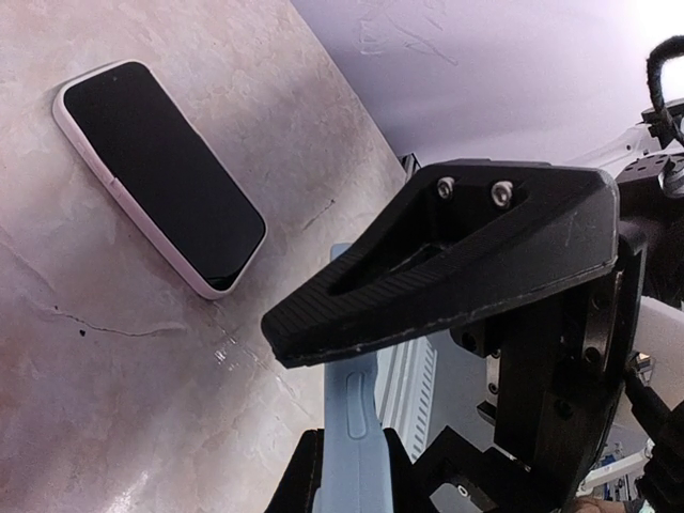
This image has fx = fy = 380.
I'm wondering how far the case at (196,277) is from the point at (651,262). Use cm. 22.5
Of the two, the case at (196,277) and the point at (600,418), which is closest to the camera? point at (600,418)
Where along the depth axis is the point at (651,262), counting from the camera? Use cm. 12.7
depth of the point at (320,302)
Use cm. 7.8
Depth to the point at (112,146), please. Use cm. 16.5
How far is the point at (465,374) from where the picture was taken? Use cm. 50.8
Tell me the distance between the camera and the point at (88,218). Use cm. 15.6
